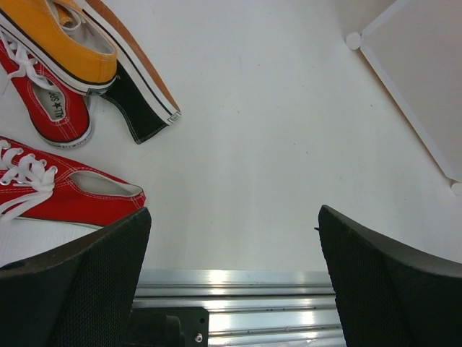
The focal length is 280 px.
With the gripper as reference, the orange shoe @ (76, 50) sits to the left.
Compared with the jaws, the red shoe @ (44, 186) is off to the left.
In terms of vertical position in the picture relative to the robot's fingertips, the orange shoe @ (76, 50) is further up.
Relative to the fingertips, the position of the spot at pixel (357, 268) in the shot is lower.
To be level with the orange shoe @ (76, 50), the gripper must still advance 22.3 cm.
